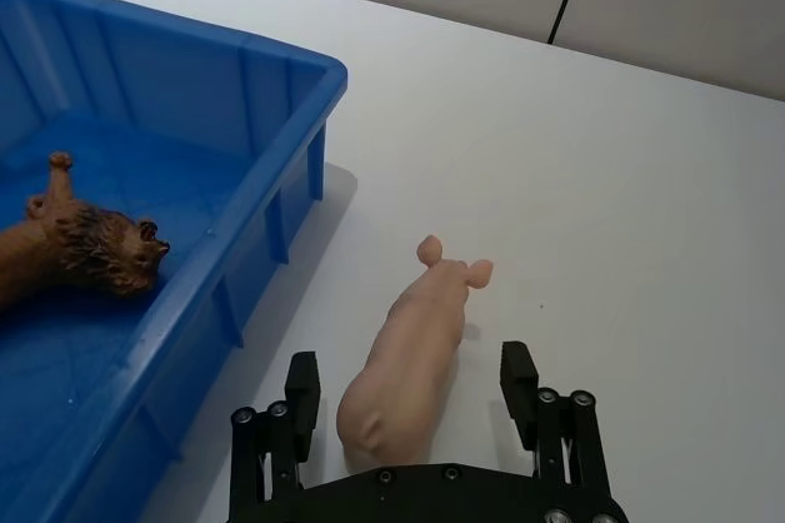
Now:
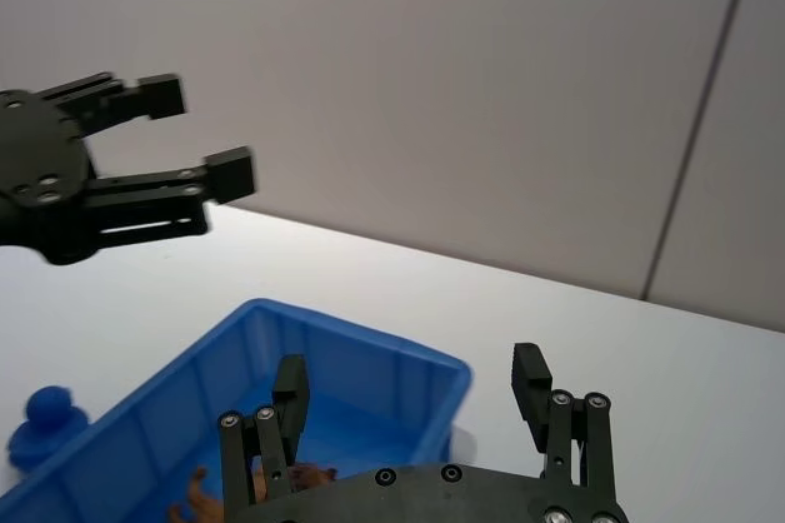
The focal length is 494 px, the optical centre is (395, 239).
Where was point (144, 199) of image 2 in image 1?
moved
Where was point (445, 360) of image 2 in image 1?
[309, 57]
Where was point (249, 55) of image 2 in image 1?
out of view
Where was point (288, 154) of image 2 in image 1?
out of view
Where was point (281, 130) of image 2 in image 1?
out of view
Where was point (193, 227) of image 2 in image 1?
moved
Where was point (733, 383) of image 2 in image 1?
[632, 122]
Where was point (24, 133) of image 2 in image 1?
out of view
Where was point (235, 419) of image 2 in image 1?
on the gripper
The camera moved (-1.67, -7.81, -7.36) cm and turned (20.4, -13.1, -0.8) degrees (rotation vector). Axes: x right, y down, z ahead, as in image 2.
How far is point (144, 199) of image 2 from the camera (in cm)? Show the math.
In image 1: it moved, so can't triangulate
Depth ~ 16.8 cm
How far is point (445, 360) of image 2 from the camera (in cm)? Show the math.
In image 1: (309, 57)
Lens distortion: small
Corrected for the turn = (309, 57) rotated by (-20.4, 13.1, 0.8) degrees = (427, 242)
Shift in y = 242 - 360 = -118 px
Pixels from centre = 242 - 239 = 3 px
Depth = (focal length * move down - pixels from centre * move ahead) / shift = (494 * (-7.81) - 3 * (-7.36)) / (-118) = (-3858.14 - (-22.08)) / (-118) = -3836.06 / (-118) = 32.5 cm
